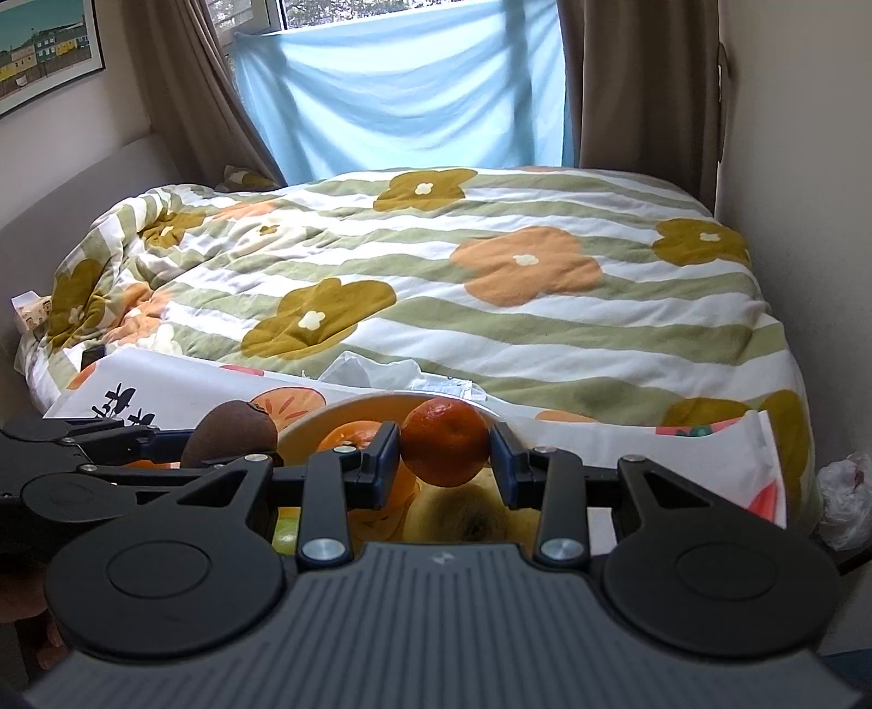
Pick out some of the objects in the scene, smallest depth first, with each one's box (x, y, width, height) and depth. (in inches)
1. round bowl: [277, 391, 223, 74], 9.9 in
2. floral striped duvet: [21, 168, 798, 360], 26.0 in
3. brown curtain: [559, 0, 164, 209], 36.9 in
4. light blue cloth: [233, 0, 341, 184], 48.4 in
5. brown curtain: [124, 0, 160, 186], 50.2 in

